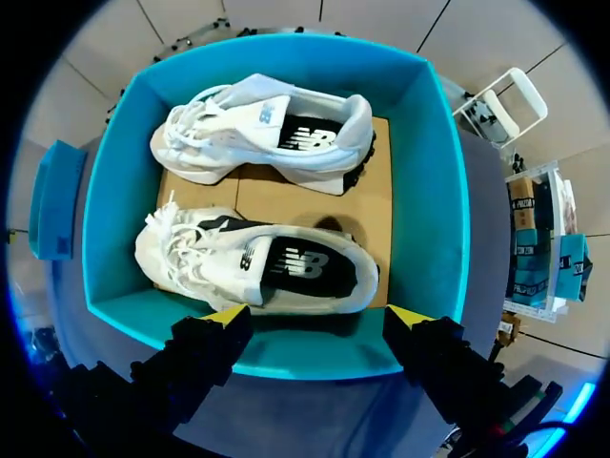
What distance is the spot at pixel (177, 316) from the camera at?
=> approximately 16.1 cm
Can you tell how far the spot at pixel (216, 222) is from the camera?
=> approximately 18.1 cm
Need to know if the spot at pixel (167, 175) is further from the camera than the spot at pixel (340, 136). Reply YES or NO.
=> YES
